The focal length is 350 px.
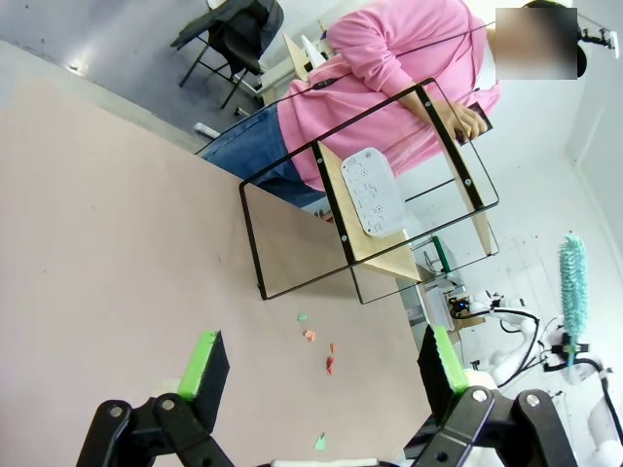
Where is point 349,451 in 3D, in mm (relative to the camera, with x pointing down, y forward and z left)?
(343, 534, -54)

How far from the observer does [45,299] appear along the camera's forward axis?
0.231 metres

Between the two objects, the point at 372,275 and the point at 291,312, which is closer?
the point at 291,312

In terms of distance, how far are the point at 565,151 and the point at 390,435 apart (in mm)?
4222

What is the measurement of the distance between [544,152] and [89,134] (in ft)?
14.140

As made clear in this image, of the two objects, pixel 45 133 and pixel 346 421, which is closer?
pixel 45 133

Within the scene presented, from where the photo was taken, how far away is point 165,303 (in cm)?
35.5

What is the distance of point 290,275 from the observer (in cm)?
62.6

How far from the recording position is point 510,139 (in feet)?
10.205

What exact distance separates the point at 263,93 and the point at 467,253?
2.829 m

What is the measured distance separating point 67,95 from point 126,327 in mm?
292

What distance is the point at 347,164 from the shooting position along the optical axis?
1.864 ft

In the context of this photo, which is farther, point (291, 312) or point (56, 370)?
point (291, 312)

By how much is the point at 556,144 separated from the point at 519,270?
153.8 cm

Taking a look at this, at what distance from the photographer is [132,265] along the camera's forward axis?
0.335 m

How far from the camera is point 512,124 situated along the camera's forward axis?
2891 mm

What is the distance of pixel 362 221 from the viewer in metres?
0.541

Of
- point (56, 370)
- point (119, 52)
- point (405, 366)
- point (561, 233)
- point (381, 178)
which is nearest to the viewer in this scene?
point (56, 370)

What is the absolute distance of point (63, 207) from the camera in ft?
0.917

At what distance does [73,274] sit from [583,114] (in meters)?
4.179

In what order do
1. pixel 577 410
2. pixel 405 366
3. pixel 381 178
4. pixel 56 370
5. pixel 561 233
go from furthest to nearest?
pixel 561 233 → pixel 577 410 → pixel 405 366 → pixel 381 178 → pixel 56 370

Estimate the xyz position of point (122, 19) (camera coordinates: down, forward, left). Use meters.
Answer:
(-1.208, 1.346, 1.024)

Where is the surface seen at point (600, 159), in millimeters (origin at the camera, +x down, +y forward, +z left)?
(-980, 2788, -2983)
